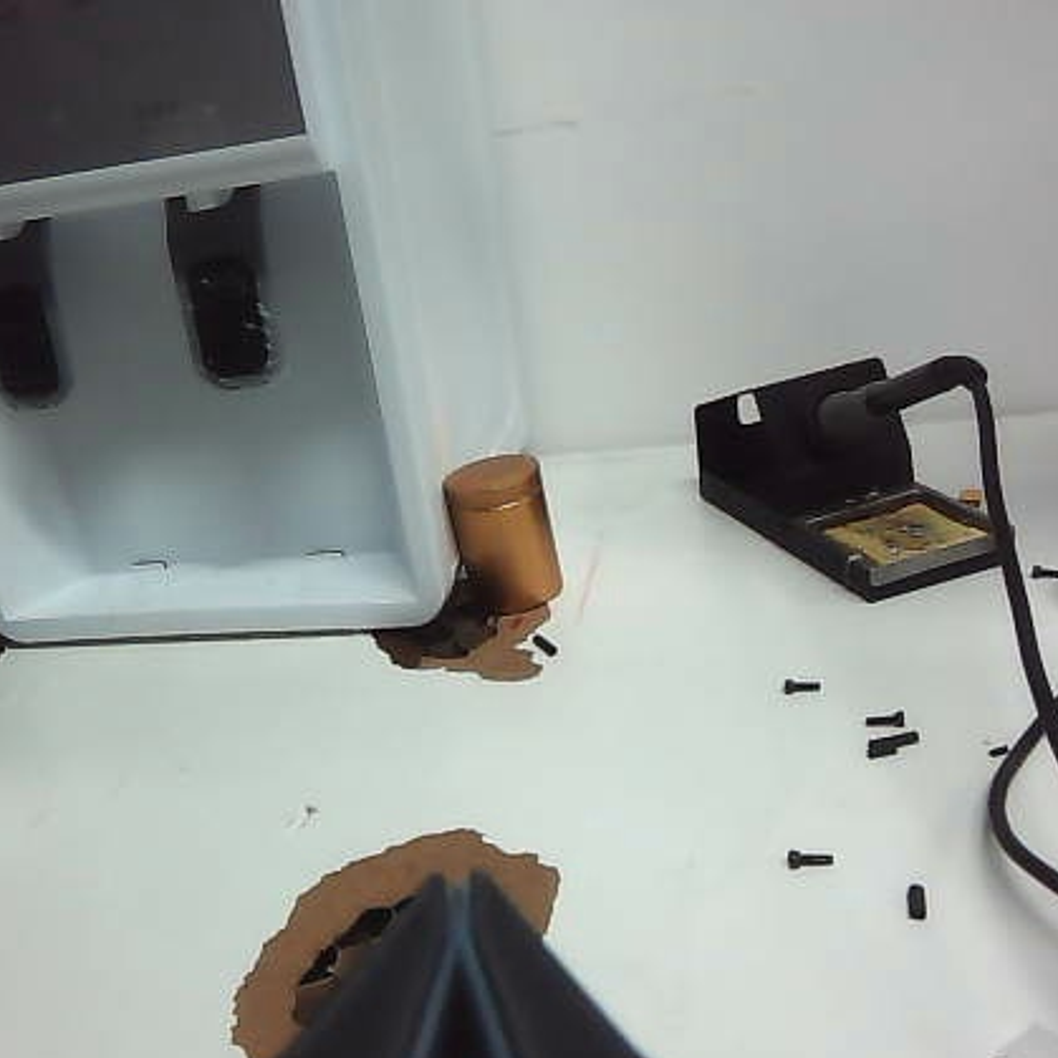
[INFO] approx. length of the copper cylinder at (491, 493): 7.7 centimeters.
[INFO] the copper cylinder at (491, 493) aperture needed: 4.5 centimeters.
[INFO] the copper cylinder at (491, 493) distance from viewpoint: 54.0 centimeters.
